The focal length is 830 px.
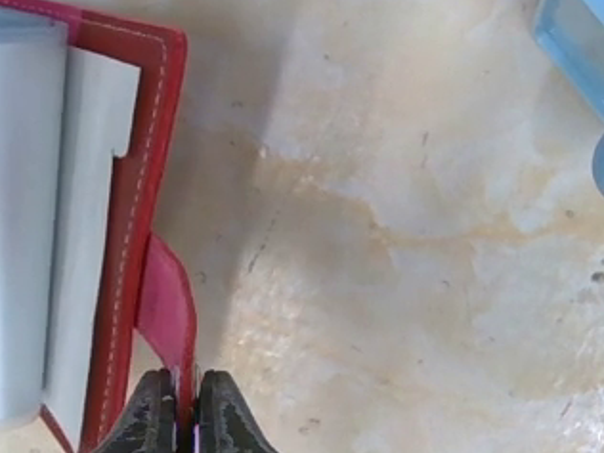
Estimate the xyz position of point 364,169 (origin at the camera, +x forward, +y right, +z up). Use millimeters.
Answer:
(214, 15, 14)

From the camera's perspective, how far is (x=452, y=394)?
21.7 cm

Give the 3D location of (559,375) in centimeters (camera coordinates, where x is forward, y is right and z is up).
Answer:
(21.2, 6.3, -3.7)

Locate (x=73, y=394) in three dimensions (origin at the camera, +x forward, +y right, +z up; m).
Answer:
(0.187, -0.054, -0.039)

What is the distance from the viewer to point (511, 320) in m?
0.212

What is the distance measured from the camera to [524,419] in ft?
0.703

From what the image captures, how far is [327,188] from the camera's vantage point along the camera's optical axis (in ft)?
0.707

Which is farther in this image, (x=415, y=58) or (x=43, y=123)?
(x=415, y=58)

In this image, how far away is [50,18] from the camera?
0.624ft

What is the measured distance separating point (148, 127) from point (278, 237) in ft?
0.210

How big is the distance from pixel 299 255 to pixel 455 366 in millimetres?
49

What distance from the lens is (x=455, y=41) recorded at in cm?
20.6

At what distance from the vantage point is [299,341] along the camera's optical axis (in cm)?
22.2

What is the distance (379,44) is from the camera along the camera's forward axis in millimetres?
209

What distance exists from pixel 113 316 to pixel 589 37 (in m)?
0.108

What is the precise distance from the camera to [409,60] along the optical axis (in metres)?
0.208

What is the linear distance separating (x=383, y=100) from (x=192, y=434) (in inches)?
4.87

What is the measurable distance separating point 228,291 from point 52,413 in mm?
57

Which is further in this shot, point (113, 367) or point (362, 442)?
point (362, 442)

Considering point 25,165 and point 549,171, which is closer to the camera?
point 25,165

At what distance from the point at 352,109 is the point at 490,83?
0.033 meters
